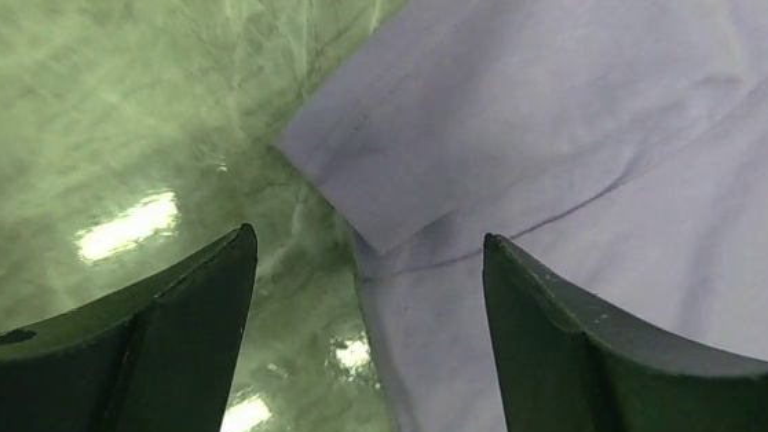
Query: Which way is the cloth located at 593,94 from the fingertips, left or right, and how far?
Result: The lateral move that lines the hand up with the cloth located at 593,94 is 8.0 centimetres right.
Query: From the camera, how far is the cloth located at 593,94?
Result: The cloth located at 593,94 lies at roughly 19.6 centimetres from the camera.
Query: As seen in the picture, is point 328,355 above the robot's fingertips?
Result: No.
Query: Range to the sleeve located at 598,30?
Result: In camera coordinates, the sleeve located at 598,30 has a depth of 19.7 centimetres.
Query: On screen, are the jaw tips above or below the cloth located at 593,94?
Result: The jaw tips appear below the cloth located at 593,94 in the picture.
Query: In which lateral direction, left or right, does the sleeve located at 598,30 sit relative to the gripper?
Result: With the gripper as reference, the sleeve located at 598,30 sits to the right.
